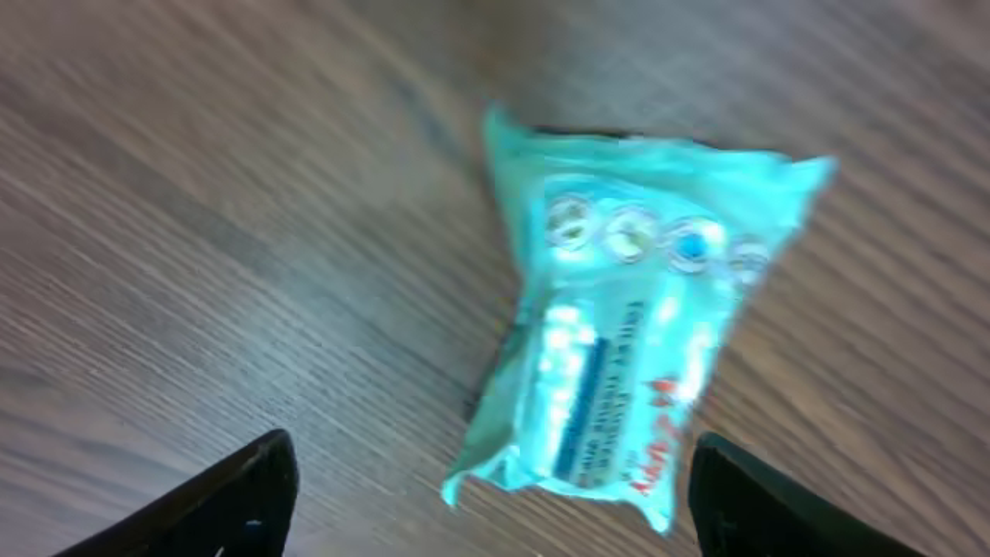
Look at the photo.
Lateral offset, tool tip to the packet near <634, 310>?
Options: left by 40 millimetres | right by 40 millimetres
right by 40 millimetres
What's the depth of the packet near <634, 310> in this frame?
Options: 583 millimetres | 287 millimetres | 141 millimetres
141 millimetres
